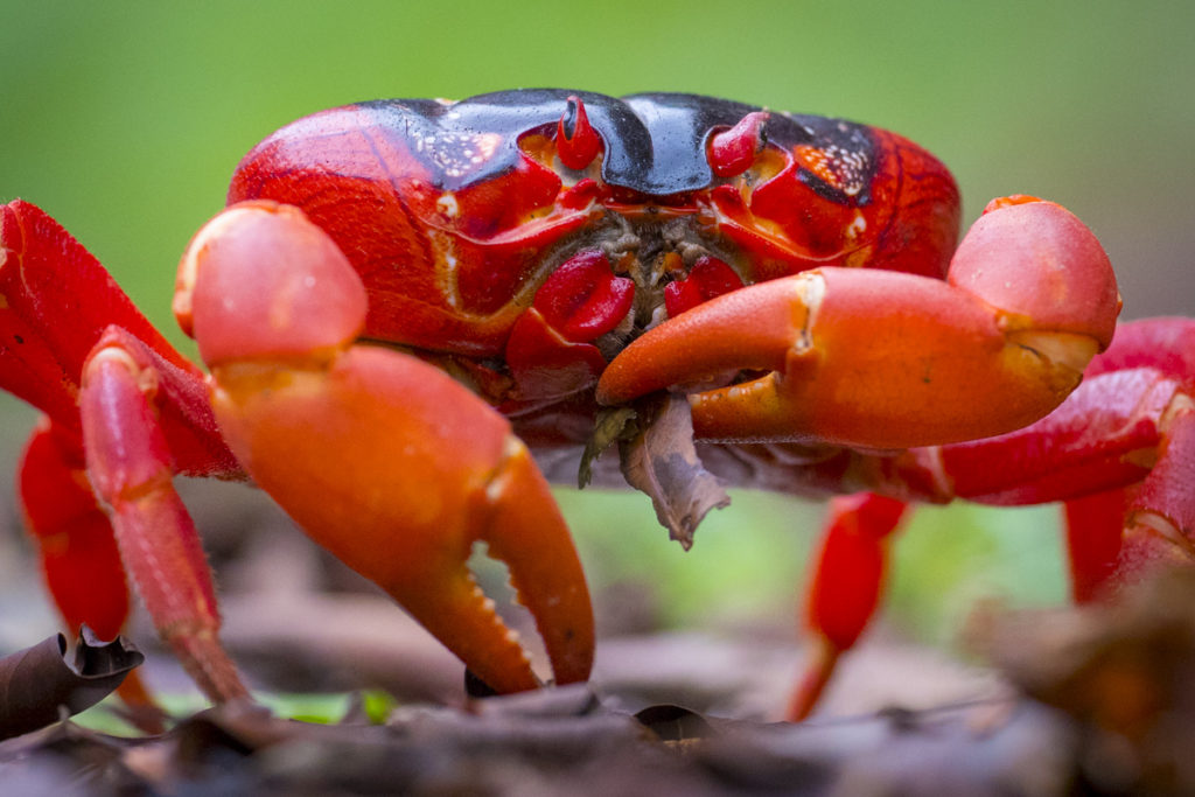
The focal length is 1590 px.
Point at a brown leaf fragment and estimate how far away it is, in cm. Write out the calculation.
Location: (670, 467)
Opposite edges: (649, 399), (692, 545)
Size in pixels = √((692 - 649)² + (545 - 399)²) = 152 px
Actual size ≈ 1.7 cm
Distance = focal length × actual size / size in pixels = 1590 × 1.7 / 152 = 17.8 cm
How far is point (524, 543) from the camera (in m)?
0.15
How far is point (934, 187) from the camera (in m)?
0.20
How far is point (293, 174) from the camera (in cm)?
18.8
